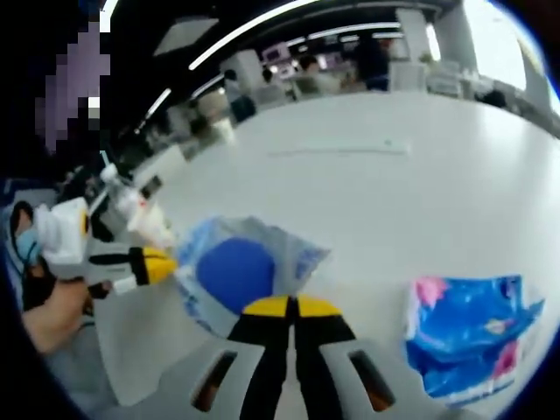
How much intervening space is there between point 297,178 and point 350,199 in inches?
4.03

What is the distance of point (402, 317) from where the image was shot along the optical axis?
4.14 inches

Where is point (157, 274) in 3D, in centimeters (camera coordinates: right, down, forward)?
(-15.8, 7.3, 17.4)

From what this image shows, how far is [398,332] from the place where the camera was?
3.87 inches

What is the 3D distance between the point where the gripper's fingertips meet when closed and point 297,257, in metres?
0.024

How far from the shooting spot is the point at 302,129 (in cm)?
46.7

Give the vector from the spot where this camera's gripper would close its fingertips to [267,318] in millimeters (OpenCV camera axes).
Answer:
(-22, -2, -45)

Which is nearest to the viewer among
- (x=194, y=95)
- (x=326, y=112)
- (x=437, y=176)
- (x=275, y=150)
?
(x=437, y=176)

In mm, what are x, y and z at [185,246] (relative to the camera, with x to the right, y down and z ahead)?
(-141, 45, 225)

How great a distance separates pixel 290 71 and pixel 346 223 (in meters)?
3.489

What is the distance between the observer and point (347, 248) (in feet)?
0.559

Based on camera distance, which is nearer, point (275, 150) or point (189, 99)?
point (275, 150)

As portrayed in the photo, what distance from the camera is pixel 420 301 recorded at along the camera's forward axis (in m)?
0.096

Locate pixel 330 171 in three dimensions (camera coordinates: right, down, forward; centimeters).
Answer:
(6.3, -6.5, 27.4)

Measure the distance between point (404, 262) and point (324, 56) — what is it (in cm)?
329.3

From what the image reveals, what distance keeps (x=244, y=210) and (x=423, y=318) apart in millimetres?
255

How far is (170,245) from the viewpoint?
23.7 centimetres

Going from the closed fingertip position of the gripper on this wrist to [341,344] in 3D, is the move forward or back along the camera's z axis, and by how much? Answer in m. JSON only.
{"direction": "back", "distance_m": 0.067}

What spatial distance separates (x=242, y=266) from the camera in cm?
16.9

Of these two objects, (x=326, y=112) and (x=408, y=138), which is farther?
(x=326, y=112)

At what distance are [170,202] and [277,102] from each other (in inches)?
101.83

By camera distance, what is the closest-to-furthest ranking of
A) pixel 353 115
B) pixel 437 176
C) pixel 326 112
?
1. pixel 437 176
2. pixel 353 115
3. pixel 326 112

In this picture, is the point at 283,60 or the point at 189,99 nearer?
the point at 283,60

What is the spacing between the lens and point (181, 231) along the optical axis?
11.59 inches

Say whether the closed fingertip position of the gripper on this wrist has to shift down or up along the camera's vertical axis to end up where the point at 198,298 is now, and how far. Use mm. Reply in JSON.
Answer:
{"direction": "down", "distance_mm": 36}

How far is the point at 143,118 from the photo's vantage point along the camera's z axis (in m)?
3.199

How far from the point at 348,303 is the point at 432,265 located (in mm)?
83
